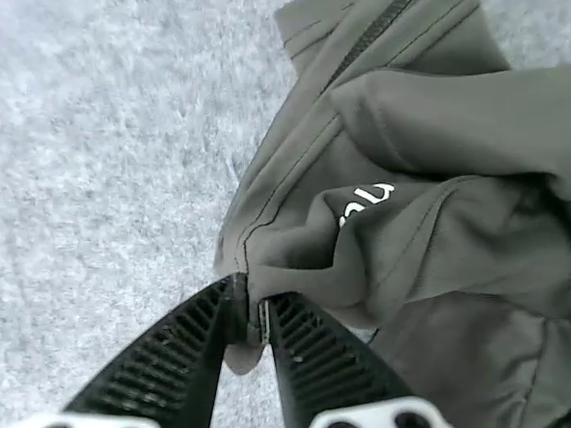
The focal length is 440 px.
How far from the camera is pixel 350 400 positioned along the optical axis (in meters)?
0.081

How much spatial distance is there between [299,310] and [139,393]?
44 millimetres

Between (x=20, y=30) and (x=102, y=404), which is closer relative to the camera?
(x=102, y=404)

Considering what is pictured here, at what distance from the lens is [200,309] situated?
110 mm

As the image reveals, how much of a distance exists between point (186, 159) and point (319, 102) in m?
0.066

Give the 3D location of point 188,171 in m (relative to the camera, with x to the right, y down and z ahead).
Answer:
(-0.045, -0.020, 0.200)

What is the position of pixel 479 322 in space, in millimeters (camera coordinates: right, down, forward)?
(89, 50, 205)

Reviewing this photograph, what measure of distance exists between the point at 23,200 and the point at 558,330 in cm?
25.3

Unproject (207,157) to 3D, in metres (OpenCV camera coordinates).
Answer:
(-0.036, -0.026, 0.200)

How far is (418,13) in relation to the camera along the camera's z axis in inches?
7.13

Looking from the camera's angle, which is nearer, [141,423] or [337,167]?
[141,423]

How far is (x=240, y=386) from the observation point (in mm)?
224

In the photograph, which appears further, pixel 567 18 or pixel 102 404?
pixel 567 18

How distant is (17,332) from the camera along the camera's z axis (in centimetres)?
21.1

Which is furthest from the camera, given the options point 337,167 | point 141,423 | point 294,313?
point 337,167

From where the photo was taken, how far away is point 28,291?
207 mm

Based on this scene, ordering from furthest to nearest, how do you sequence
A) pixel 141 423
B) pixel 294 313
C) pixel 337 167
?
pixel 337 167 > pixel 294 313 > pixel 141 423

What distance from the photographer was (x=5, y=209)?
19.9 cm

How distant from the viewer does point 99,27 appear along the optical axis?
187 millimetres

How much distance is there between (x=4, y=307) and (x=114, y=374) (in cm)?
15.9

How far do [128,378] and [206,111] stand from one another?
0.444ft

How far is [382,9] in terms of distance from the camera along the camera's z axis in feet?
0.590

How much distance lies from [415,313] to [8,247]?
0.630 ft
